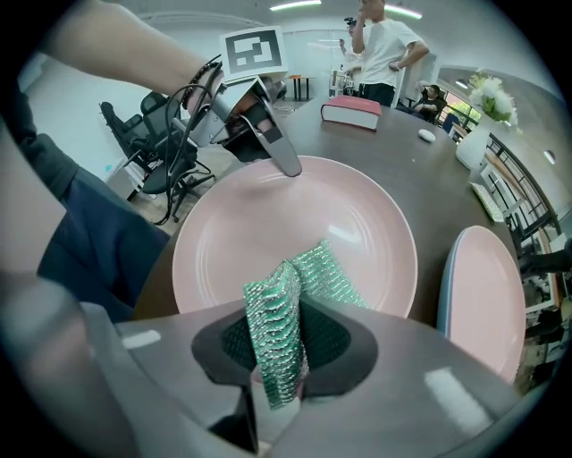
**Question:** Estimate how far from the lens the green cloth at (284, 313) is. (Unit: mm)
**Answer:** 75 millimetres, roughly.

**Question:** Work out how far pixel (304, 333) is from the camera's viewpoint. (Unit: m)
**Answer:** Estimated at 0.087 metres.

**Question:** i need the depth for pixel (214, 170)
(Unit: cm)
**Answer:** That's 153.8 centimetres.

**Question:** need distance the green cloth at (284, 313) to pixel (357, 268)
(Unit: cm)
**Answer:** About 9.5 centimetres, straight-line.

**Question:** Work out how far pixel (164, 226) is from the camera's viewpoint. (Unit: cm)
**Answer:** Its depth is about 117.0 centimetres.

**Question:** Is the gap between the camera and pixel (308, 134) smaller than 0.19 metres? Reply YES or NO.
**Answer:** NO

